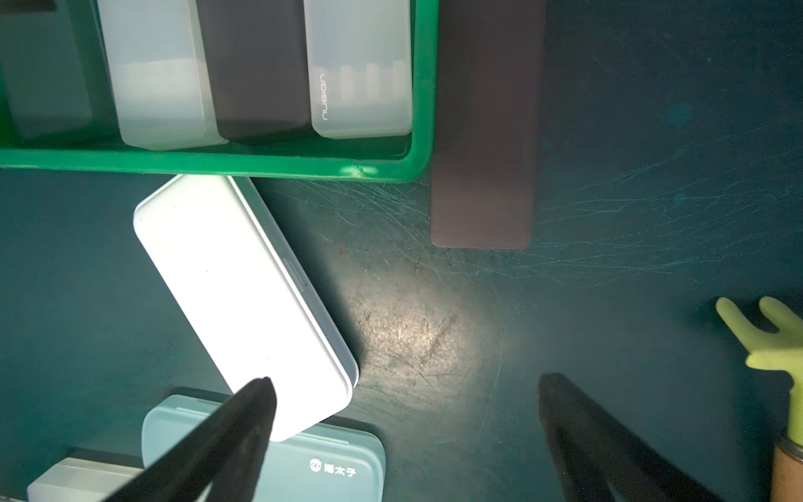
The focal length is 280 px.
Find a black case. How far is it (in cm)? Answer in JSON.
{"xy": [252, 32], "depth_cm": 18.2}
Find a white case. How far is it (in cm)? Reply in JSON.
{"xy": [207, 231], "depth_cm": 20.5}
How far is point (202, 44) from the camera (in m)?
0.188
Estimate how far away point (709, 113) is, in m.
0.189
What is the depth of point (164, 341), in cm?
25.3
